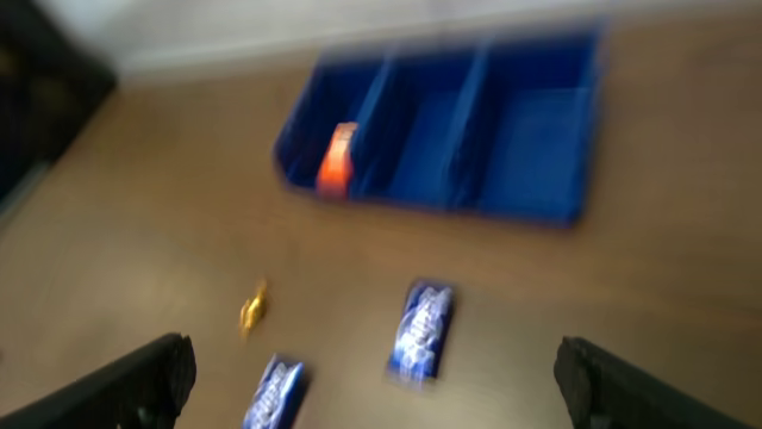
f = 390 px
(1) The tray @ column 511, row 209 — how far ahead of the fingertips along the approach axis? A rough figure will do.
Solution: Approximately 22 cm.
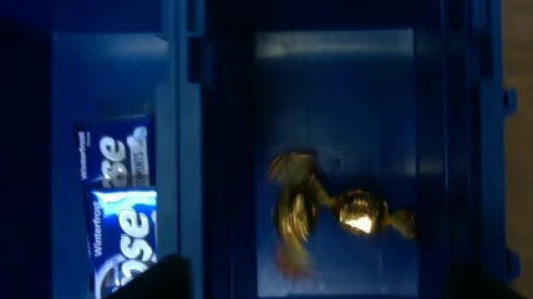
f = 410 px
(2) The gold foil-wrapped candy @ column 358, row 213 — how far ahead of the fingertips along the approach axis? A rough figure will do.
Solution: Approximately 8 cm.
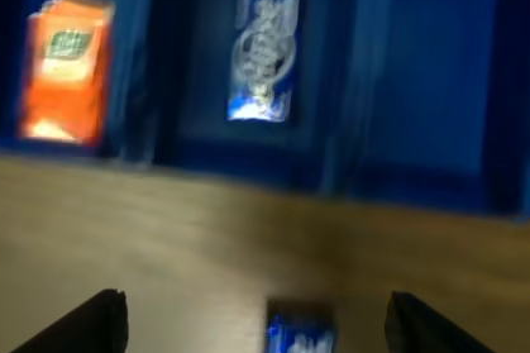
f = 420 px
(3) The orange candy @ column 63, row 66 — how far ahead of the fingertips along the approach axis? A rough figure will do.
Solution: Approximately 12 cm.
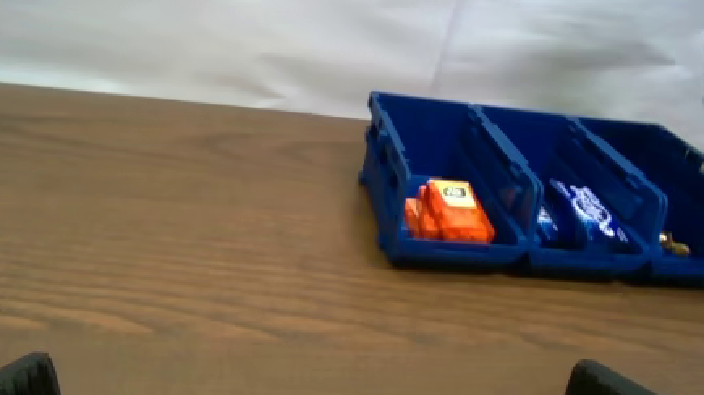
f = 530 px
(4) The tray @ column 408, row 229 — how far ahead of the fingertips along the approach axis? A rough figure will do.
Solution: Approximately 29 cm.
